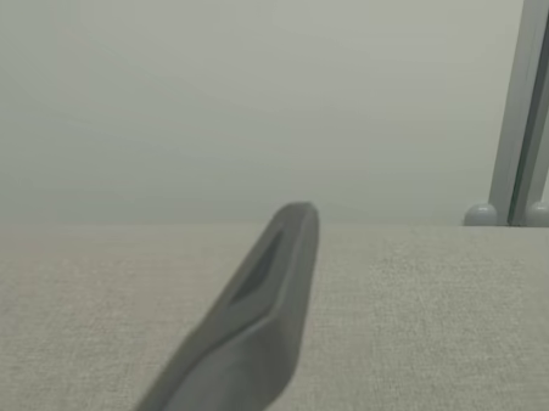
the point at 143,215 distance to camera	69.2 cm
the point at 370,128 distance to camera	63.1 cm
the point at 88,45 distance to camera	61.6 cm
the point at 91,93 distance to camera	63.7 cm
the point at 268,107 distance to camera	63.0 cm
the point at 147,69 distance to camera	62.2 cm
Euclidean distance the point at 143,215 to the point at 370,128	25.8 cm
